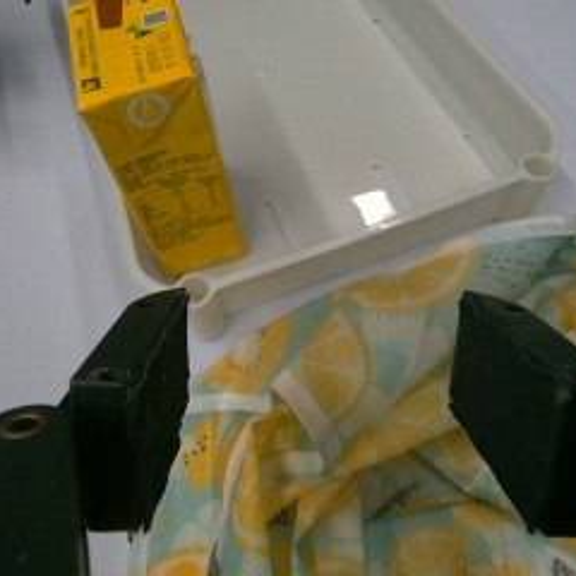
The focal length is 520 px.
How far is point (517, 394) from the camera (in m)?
0.078
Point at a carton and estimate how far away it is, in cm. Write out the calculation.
Pixel: (154, 145)
Endpoints: (99, 147), (207, 114)
Size in the image = sqrt((207 - 99)**2 + (147 - 114)**2) = 113 px
Actual size ~ 4.0 cm
Distance from the camera = focal length * actual size / size in the image = 520 * 4.0 / 113 = 18.4 cm
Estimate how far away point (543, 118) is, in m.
0.246
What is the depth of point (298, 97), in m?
0.315
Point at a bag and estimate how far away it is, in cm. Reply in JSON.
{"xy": [363, 361], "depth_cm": 16.3}
